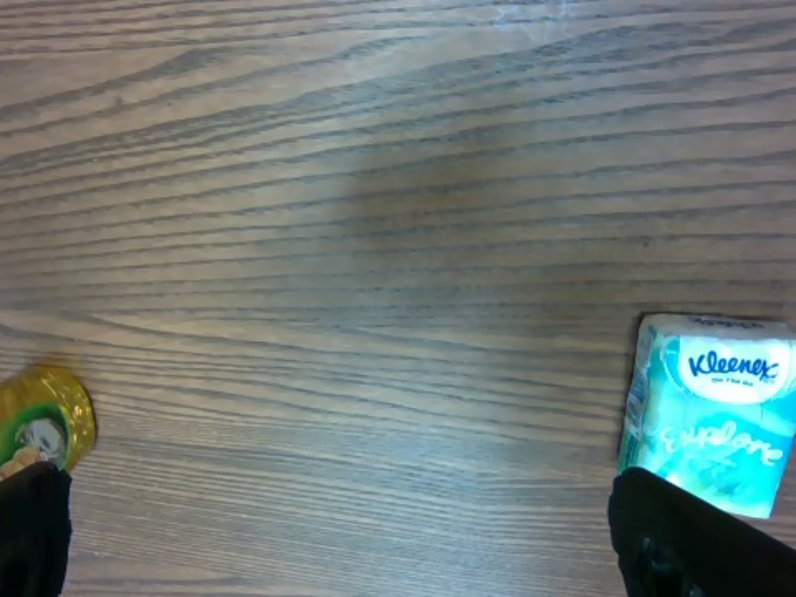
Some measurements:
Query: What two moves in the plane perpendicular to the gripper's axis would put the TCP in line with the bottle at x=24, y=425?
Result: Move the gripper 15.6cm left and 8.8cm down.
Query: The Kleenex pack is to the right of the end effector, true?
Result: Yes
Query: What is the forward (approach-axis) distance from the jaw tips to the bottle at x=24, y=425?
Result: 13.0cm or so.
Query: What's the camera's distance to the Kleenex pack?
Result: The camera is 18.7cm from the Kleenex pack.
